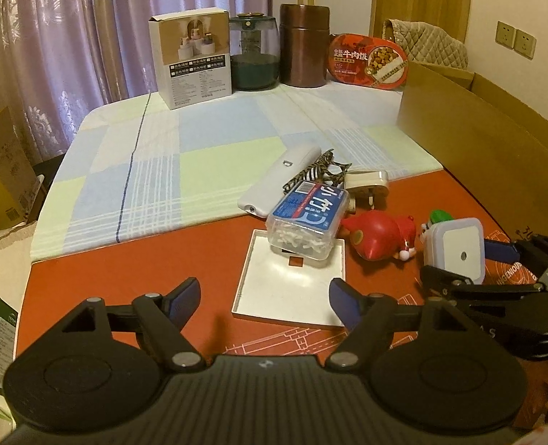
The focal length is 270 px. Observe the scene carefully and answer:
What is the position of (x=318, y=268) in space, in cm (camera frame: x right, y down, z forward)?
(4.0, 4.1, 23.7)

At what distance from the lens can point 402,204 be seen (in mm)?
298

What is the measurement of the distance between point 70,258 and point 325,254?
267 mm

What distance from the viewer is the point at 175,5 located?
3.019ft

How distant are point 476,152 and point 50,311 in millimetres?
540

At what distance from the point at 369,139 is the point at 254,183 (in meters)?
0.217

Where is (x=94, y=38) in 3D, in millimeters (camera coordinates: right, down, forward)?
(-855, -884, 843)

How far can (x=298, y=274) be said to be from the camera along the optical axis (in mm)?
233

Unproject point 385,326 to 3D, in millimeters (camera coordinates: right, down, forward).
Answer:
(36, 33, 76)

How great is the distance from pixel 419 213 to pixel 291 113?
280 millimetres

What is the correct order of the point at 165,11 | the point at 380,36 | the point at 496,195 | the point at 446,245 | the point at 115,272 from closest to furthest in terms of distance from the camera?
1. the point at 446,245
2. the point at 115,272
3. the point at 496,195
4. the point at 380,36
5. the point at 165,11

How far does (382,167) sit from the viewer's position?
0.341m

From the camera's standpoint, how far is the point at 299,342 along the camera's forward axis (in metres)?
0.190

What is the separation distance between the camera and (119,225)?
266 mm

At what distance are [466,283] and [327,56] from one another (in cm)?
56.7

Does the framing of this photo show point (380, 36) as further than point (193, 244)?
Yes

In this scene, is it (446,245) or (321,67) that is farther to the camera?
(321,67)

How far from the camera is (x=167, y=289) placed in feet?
0.715

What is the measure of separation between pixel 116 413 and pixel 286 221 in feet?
0.628

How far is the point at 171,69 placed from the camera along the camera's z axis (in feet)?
1.329

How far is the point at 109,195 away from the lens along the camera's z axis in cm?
29.7

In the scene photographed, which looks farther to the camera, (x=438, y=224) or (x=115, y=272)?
(x=115, y=272)

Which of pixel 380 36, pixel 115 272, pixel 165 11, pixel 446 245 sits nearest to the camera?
pixel 446 245
